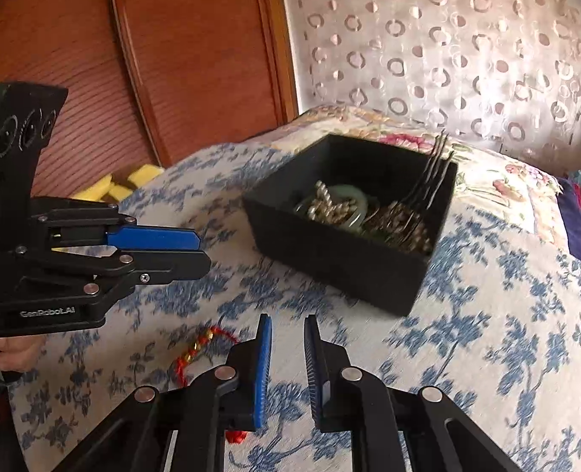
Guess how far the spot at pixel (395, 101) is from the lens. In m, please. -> 1.707
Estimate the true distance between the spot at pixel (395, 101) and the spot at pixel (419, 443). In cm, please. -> 213.5
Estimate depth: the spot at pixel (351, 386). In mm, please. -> 70
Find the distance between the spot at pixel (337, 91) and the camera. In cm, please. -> 193.1
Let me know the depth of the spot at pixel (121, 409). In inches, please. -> 2.0
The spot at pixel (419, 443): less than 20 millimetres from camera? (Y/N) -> N.
